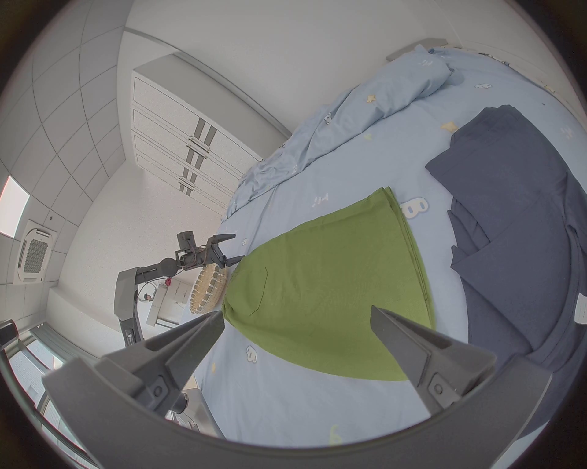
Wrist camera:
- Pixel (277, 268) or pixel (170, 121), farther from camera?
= pixel (170, 121)
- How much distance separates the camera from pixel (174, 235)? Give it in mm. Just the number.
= 2369
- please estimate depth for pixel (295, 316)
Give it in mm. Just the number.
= 255
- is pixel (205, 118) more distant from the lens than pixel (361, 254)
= yes
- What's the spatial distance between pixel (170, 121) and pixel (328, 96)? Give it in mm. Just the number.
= 1442
